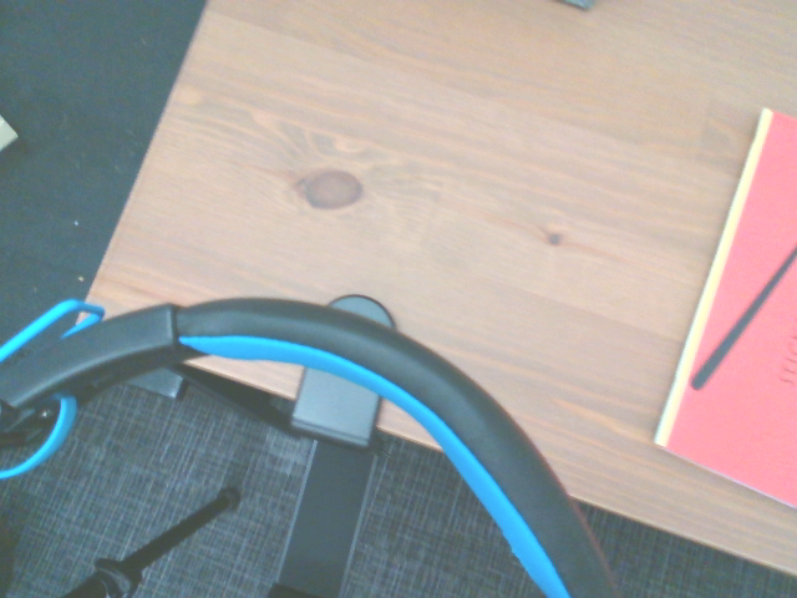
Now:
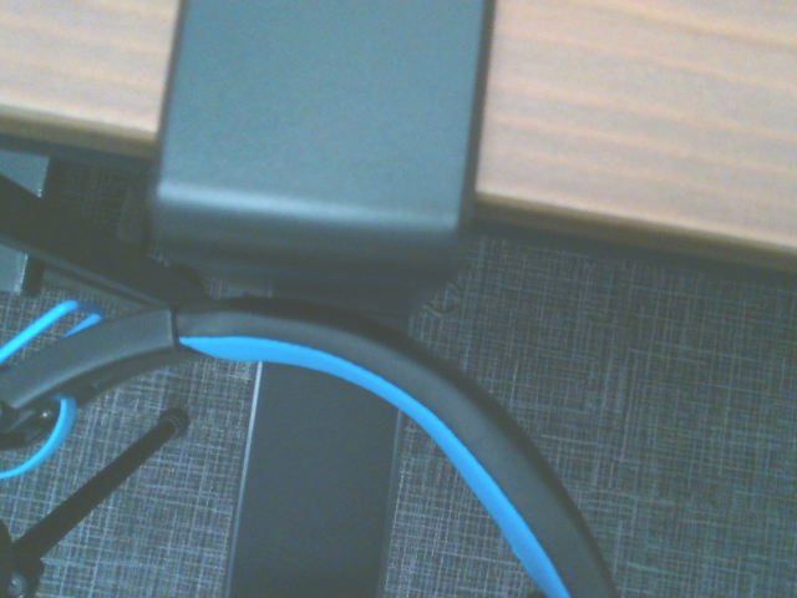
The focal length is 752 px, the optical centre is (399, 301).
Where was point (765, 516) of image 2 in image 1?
out of view
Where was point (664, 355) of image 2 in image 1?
hidden
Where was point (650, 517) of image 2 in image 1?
out of view
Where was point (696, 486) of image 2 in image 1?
out of view
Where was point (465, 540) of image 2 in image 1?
out of view
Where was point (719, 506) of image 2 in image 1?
out of view
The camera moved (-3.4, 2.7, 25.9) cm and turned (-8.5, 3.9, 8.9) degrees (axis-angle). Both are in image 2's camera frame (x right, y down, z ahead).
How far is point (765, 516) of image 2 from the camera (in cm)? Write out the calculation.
In image 1: out of view, so can't triangulate
Depth: about 84.0 cm
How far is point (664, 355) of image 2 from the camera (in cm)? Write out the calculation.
In image 1: hidden, so can't triangulate
Depth: about 84.6 cm
